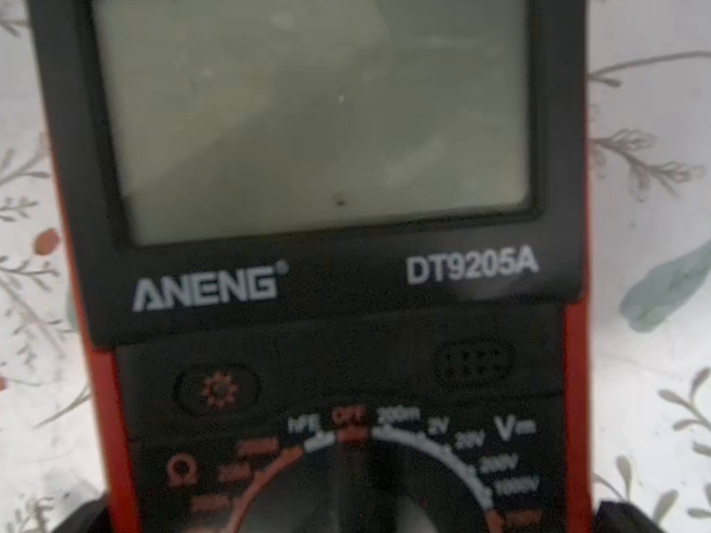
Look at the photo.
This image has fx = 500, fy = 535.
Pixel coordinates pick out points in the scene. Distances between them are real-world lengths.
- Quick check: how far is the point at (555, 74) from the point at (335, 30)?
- They're about 3.3 centimetres apart.
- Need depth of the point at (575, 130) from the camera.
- Looks like 7.6 centimetres.
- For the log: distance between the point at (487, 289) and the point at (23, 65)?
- ~12.2 centimetres
